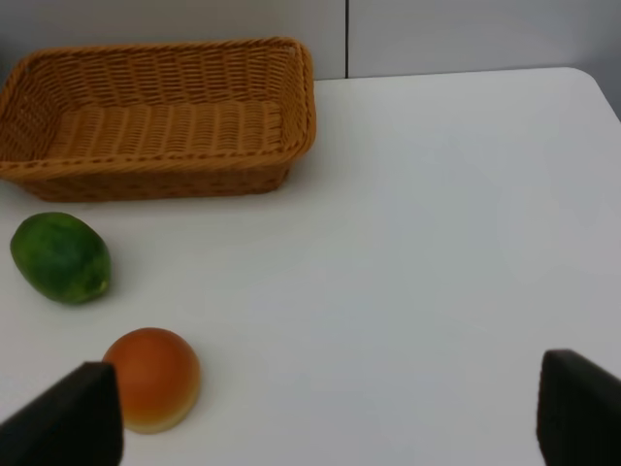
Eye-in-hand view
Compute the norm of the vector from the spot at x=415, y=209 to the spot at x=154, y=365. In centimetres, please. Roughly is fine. Estimated: 27 cm.
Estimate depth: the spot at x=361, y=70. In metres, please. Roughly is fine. Approximately 0.67 m.
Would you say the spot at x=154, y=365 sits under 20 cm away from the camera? No
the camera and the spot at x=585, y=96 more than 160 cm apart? No
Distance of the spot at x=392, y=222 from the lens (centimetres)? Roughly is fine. Its depth is about 53 cm.
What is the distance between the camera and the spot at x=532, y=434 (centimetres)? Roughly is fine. 39 cm or so.
